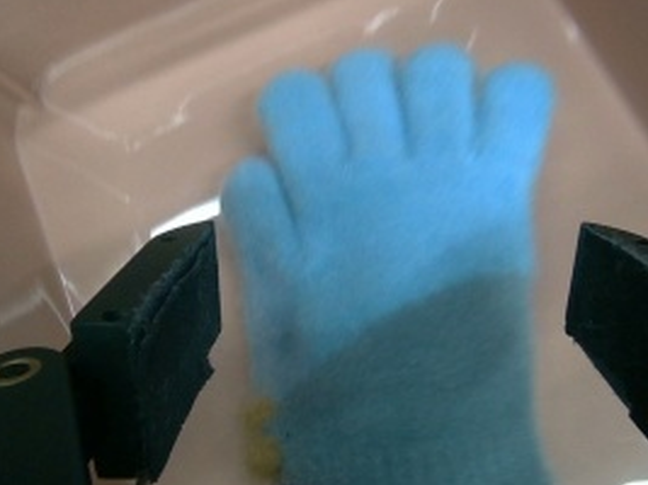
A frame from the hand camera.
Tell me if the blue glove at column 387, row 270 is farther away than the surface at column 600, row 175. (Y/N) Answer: N.
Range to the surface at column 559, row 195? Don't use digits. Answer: One hundred fifty-four millimetres.
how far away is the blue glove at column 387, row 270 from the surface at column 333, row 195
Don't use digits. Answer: Thirty millimetres.
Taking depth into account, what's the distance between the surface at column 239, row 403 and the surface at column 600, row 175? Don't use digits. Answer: One hundred twenty-six millimetres.
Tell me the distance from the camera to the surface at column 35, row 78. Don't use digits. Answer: One hundred sixty-six millimetres.
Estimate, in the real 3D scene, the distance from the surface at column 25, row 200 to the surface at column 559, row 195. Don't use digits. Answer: One hundred sixty-two millimetres.
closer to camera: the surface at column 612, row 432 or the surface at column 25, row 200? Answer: The surface at column 612, row 432.
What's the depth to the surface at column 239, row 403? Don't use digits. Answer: One hundred fifty-two millimetres.
